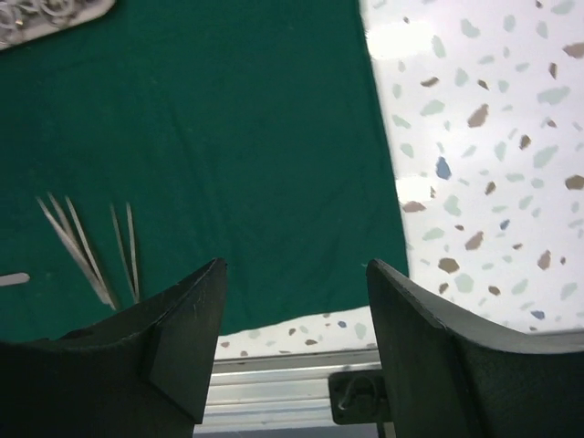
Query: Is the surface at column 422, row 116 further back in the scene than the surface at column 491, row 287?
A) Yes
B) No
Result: B
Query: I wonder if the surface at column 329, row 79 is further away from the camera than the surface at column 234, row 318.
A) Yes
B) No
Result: B
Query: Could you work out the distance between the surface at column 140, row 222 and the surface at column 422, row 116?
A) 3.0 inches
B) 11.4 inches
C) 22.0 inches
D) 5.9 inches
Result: B
